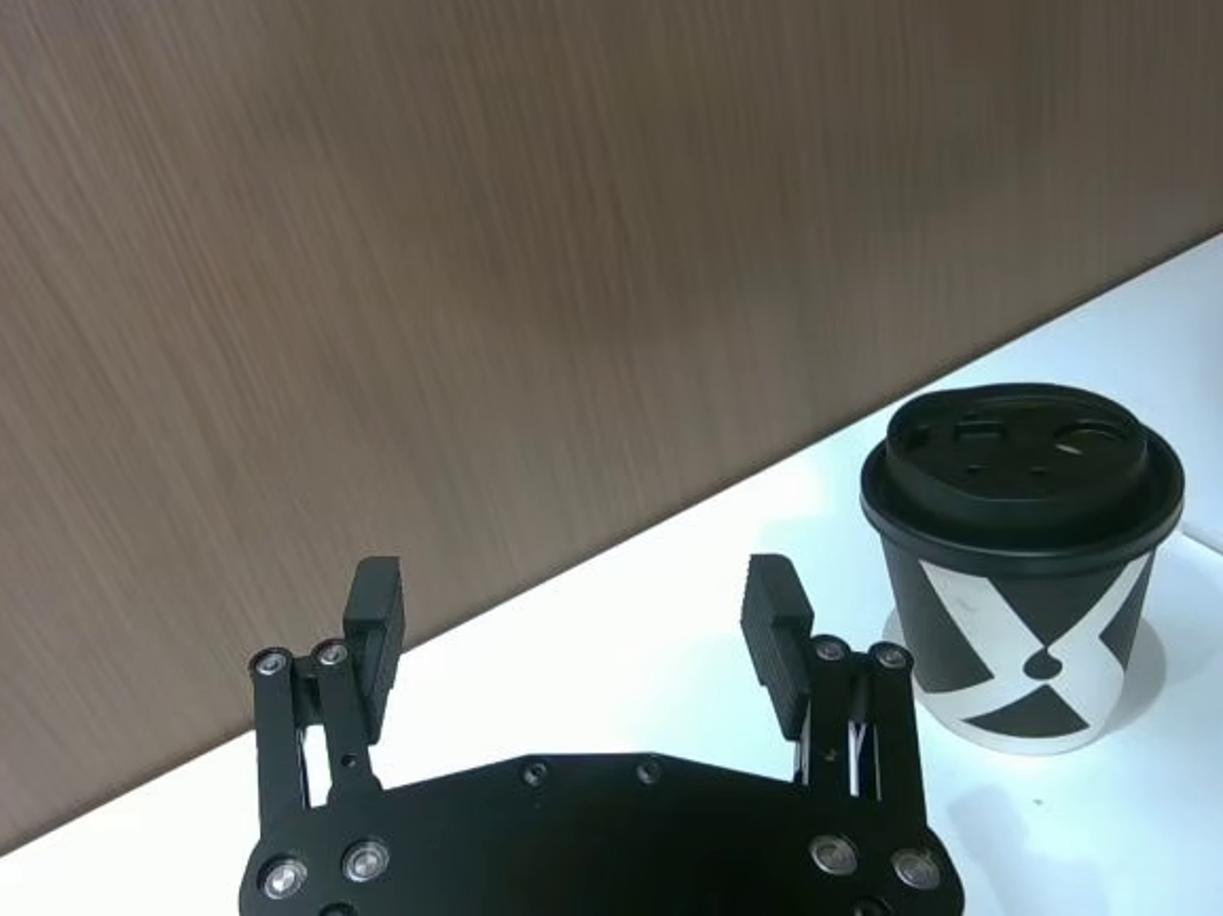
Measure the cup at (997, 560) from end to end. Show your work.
True size ≈ 12.2 cm
Edges: (943, 725), (1056, 386)
Size in pixels = √((1056 − 943)² + (725 − 386)²) = 357 px
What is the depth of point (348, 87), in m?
0.330
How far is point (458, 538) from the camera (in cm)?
41.4
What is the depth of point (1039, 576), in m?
0.231
